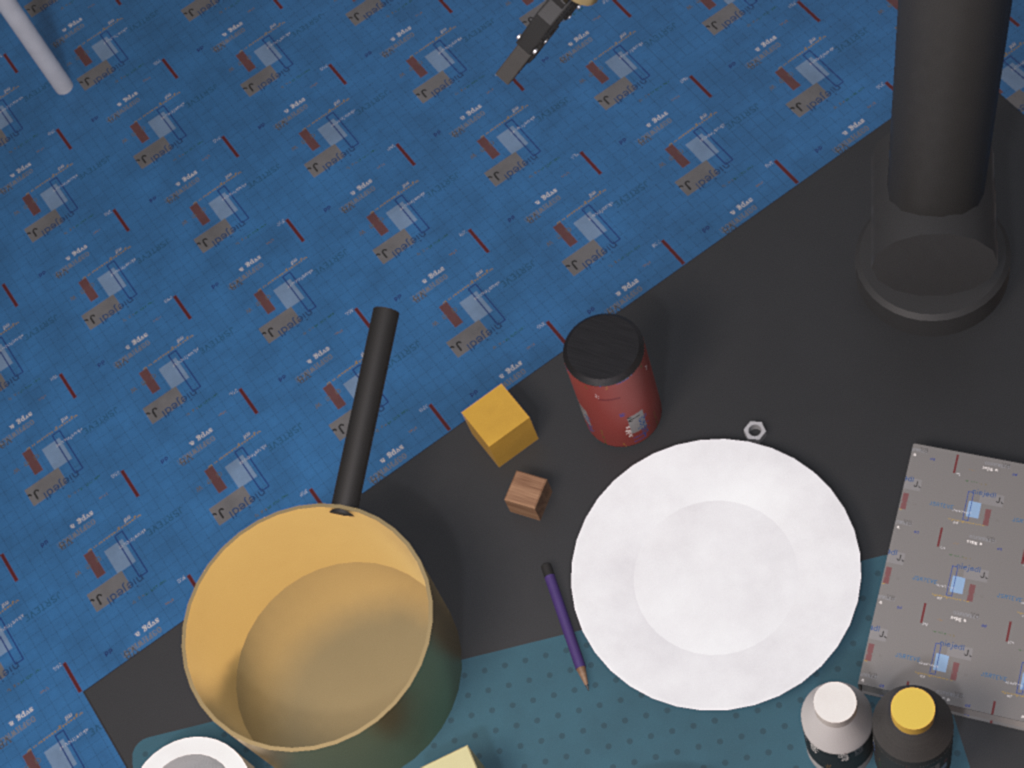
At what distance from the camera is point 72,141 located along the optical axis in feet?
8.61

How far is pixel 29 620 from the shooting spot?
7.459ft

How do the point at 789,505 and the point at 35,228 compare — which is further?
the point at 35,228

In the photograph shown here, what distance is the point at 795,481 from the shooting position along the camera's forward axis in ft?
4.76

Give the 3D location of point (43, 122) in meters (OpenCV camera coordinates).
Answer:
(-0.697, -0.389, 2.651)

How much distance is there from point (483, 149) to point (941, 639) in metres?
1.28

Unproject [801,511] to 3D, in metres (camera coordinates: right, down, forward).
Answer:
(0.234, 0.103, 1.441)

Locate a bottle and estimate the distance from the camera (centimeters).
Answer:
(838, 726), 126.8 centimeters

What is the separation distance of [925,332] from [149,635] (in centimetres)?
114.5

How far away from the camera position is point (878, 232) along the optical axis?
1415mm

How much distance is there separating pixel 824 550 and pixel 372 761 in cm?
39.3

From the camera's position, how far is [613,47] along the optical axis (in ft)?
8.23

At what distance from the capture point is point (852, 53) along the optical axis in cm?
242.4

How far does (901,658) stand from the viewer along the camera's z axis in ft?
4.46

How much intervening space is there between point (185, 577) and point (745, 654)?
104.5 cm

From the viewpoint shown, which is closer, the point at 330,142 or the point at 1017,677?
the point at 1017,677

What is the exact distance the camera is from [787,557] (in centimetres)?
143.3

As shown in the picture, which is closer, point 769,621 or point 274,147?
point 769,621
